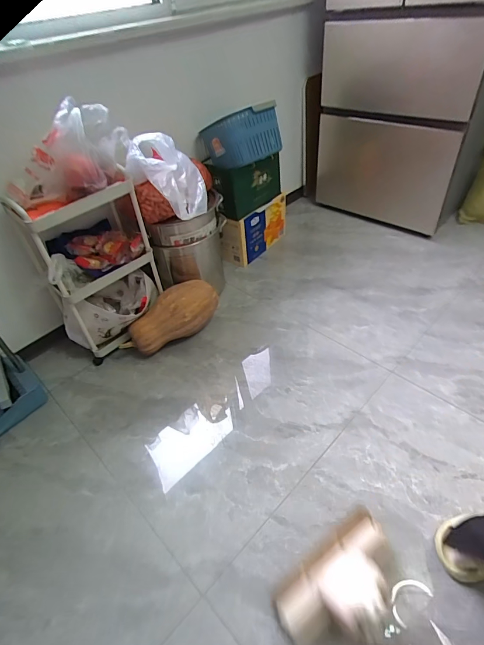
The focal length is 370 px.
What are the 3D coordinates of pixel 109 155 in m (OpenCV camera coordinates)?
(-0.355, -0.448, 0.972)

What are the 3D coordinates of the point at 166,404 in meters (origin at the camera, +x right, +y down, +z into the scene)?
(-0.234, 0.254, 1.131)

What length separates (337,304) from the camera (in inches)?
54.33

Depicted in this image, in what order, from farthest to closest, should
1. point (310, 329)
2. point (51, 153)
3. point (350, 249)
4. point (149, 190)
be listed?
point (350, 249) > point (310, 329) > point (149, 190) > point (51, 153)

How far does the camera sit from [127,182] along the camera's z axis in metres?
0.997

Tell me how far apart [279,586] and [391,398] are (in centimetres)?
57.4

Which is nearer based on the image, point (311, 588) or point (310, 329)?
point (311, 588)

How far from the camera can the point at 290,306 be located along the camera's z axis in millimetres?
1397

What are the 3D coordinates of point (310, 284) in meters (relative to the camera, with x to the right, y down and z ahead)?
(0.272, -0.153, 1.469)

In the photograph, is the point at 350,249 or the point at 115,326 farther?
the point at 350,249

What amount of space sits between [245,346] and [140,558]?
677 millimetres

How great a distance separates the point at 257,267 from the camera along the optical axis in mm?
1572

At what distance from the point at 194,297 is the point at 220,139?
55.2 centimetres

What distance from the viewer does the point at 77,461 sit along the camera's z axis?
101.9 centimetres

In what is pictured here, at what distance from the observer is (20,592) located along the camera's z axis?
0.812 m

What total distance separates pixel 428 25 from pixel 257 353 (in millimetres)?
1312

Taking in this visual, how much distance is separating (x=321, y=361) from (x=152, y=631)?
2.626ft

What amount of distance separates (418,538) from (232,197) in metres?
1.173

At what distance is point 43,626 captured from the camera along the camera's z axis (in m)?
0.762

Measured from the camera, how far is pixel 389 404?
3.474 feet

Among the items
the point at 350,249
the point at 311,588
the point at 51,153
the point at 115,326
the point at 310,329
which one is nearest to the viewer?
the point at 311,588

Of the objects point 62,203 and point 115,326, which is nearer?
point 62,203

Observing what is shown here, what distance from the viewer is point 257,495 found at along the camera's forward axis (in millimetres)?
912
